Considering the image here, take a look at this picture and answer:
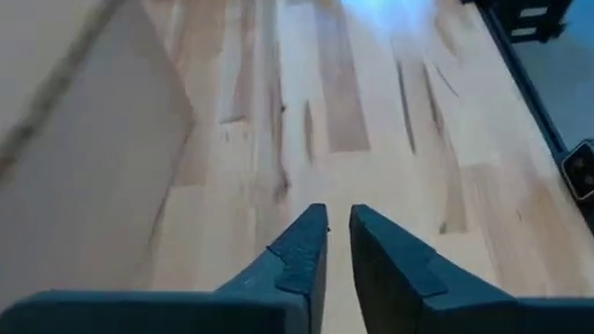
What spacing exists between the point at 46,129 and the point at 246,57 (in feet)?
0.988

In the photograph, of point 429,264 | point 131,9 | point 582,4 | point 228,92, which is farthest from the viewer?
point 582,4

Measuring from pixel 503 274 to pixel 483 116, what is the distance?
0.582ft

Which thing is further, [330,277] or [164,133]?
[164,133]

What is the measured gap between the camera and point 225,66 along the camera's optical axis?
0.495m

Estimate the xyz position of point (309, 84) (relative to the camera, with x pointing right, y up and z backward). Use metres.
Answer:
(0.015, 0.102, -0.464)

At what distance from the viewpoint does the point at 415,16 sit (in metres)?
0.519

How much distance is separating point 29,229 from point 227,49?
0.347m

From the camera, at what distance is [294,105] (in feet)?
1.468

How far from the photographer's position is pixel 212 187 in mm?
393

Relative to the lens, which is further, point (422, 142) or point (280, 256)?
point (422, 142)

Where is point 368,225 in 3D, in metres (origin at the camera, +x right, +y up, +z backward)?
(0.017, -0.014, -0.091)

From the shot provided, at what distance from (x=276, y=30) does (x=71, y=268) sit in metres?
0.390

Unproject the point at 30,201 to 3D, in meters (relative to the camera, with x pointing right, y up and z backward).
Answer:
(-0.168, -0.022, -0.238)

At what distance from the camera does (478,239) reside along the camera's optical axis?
340 mm

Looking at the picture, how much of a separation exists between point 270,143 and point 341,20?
0.758ft

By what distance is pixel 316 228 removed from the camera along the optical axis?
0.290 ft

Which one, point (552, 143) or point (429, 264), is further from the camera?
point (552, 143)

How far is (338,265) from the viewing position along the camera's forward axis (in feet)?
1.106

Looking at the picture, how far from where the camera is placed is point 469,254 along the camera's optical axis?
1.095 ft

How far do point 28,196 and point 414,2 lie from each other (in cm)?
51.9

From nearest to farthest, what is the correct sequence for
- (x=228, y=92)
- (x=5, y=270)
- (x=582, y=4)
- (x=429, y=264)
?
(x=429, y=264), (x=5, y=270), (x=228, y=92), (x=582, y=4)

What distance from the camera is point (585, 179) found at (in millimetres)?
336
